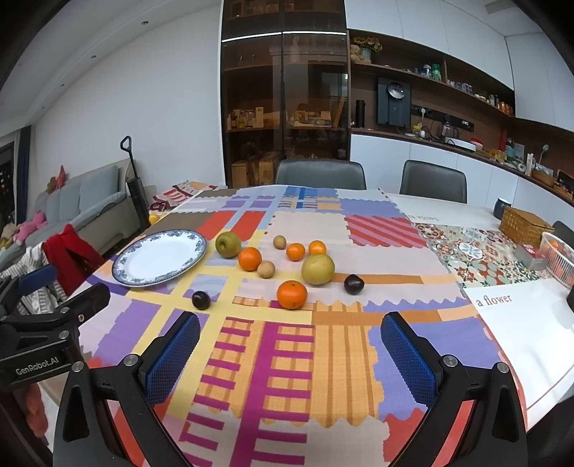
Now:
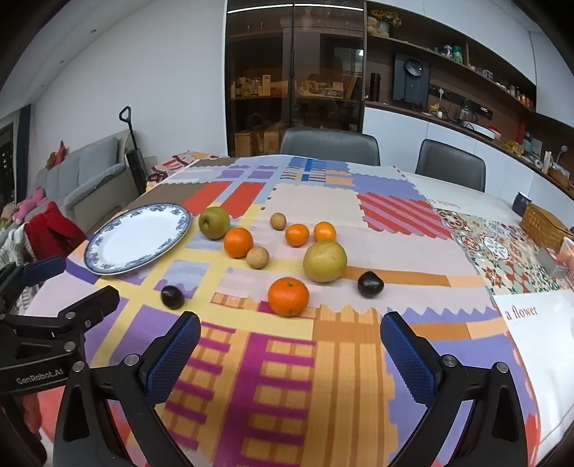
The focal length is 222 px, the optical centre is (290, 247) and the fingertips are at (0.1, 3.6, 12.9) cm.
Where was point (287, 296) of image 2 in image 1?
[291, 293]
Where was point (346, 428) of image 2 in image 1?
[341, 384]
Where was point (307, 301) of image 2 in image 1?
[306, 298]
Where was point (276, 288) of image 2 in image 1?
[282, 288]
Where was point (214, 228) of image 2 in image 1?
[229, 248]
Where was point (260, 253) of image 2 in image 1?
[268, 266]
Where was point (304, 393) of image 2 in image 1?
[308, 360]
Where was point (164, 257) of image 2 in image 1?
[188, 272]
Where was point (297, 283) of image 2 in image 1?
[298, 284]
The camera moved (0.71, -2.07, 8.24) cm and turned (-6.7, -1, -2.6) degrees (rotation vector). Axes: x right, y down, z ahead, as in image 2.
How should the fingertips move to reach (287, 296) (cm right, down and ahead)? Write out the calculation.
In image 1: (291, 293)
Lens distortion: small
Corrected for the turn = (291, 293) rotated by (6.7, 1, 2.6) degrees = (293, 267)
Disparity in y = 267 − 296 = -29 px
Pixels from centre = 267 − 247 = 20 px
Depth = (focal length × move down − pixels from centre × move ahead) ÷ disparity = (222 × (-2.07) − 20 × 8.24) ÷ (-29) = (-459.54 − 164.8) ÷ (-29) = -624.34 ÷ (-29) = 21.5 cm
Right of the camera = (x − centre x) × depth ÷ focal length = (287 − 290) × 21.5 ÷ 222 = -0.3 cm
Down from the camera = (y − centre y) × depth ÷ focal length = (296 − 247) × 21.5 ÷ 222 = 4.7 cm
From the fingertips = (right, down, depth) − fingertips = (-0.3, 4.7, 21.5) − (0.1, 3.6, 12.9) = (-0.4, 1.1, 8.6) cm
If I closed now, would that point be between the fingertips? no
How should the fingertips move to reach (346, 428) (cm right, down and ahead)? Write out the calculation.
In image 1: (341, 384)
Lens distortion: too large to triangulate
Estimated depth ≈ 12.8 cm
Right of the camera ≈ 4.4 cm
Down from the camera ≈ 14.2 cm
From the fingertips = (right, down, depth) − fingertips = (4.4, 14.2, 12.8) − (0.1, 3.6, 12.9) = (4.3, 10.6, -0.1) cm
If I closed now, would that point be between the fingertips? no
